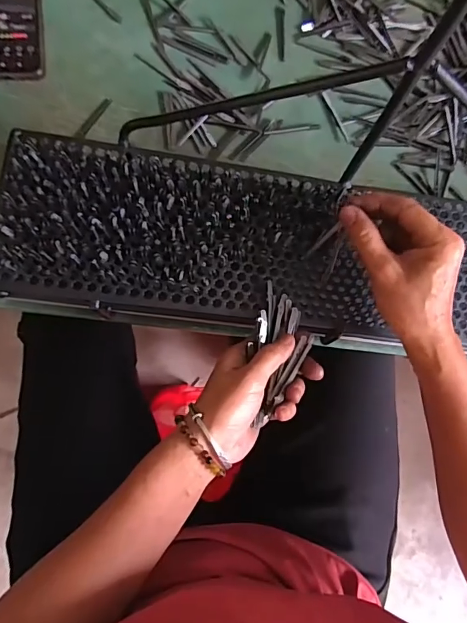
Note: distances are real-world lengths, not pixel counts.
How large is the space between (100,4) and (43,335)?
1.224ft

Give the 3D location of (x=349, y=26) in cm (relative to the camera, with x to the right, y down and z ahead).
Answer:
(13.9, -33.1, 50.9)

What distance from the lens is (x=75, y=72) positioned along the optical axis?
1.611 feet

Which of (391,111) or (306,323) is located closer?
(391,111)

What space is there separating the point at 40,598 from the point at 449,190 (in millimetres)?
532

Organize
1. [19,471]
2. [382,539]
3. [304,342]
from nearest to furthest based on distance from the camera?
[304,342] → [382,539] → [19,471]

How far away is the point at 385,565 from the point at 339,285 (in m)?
0.313

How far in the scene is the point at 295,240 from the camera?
1.284 ft

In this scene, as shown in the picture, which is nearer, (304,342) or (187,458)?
(187,458)

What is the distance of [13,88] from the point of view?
0.487 meters

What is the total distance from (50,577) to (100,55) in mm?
492

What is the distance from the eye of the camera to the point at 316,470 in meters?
0.454

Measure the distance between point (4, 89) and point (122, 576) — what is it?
477mm

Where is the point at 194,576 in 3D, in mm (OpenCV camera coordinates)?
(-30, 216, 346)

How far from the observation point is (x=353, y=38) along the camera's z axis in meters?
0.510

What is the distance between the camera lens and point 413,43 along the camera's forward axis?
512 mm

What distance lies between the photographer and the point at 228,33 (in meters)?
0.508

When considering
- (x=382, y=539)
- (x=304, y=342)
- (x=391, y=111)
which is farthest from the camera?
(x=382, y=539)

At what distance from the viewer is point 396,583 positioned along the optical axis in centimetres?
101.6

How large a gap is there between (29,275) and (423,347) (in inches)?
12.83

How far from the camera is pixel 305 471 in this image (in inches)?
18.05

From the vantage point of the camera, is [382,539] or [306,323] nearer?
[306,323]

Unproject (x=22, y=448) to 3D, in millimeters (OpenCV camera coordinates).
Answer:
(-233, 156, 510)
